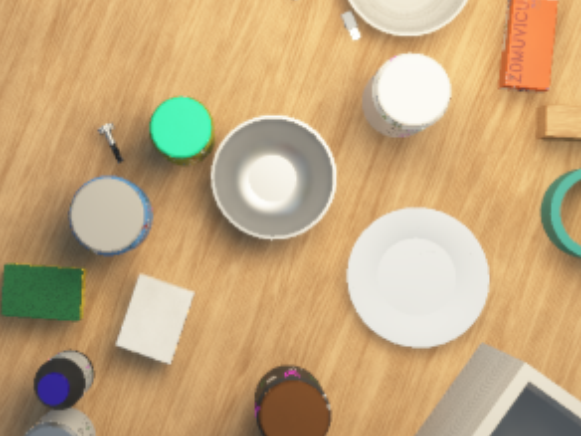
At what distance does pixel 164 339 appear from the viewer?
4.757 feet

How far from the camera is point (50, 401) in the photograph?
1338 mm

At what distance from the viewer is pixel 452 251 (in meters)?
1.493

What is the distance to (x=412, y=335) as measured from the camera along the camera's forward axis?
1.486m

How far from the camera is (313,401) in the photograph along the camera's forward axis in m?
1.357

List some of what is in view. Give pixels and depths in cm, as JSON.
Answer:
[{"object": "jar", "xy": [291, 409], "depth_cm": 135.6}]

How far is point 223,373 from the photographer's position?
1.490 metres

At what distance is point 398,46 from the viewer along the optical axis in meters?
1.500
